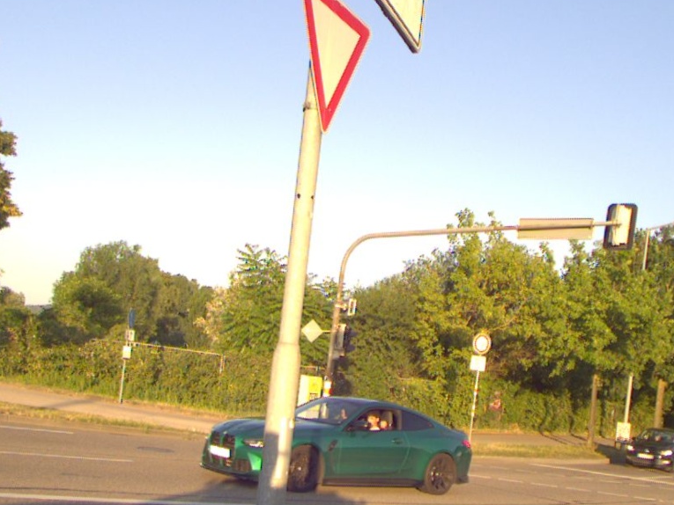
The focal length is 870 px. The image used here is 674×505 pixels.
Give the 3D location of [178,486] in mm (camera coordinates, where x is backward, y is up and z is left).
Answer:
(-11265, -2995, 2117)

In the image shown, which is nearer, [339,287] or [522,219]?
[522,219]

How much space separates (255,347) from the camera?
33.3 metres

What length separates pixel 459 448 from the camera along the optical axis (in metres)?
14.1

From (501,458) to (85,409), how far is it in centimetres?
1184

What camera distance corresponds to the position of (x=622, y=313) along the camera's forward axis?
3329 cm

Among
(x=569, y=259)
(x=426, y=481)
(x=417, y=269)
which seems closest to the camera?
(x=426, y=481)

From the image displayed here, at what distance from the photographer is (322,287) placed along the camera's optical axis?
33688mm

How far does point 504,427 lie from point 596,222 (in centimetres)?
2167

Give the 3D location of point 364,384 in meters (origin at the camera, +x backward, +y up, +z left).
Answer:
(-32.58, -4.82, -1.04)

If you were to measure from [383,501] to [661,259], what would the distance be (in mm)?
30975

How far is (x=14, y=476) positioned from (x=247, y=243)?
23.1 m

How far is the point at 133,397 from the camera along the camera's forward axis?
28.0 meters

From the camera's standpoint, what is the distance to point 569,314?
110ft

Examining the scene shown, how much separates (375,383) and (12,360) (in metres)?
13.5

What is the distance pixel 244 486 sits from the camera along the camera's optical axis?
12052 mm

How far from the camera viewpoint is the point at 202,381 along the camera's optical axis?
3009 cm

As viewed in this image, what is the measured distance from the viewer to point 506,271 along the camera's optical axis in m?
36.2

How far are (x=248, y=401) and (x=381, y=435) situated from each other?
17.4 metres

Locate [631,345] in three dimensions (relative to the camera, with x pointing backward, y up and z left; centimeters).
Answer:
(-3612, -373, -1216)

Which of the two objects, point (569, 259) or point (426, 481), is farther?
point (569, 259)

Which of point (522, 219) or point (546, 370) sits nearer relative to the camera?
point (522, 219)

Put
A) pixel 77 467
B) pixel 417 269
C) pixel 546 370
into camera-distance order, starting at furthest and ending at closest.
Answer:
pixel 546 370
pixel 417 269
pixel 77 467
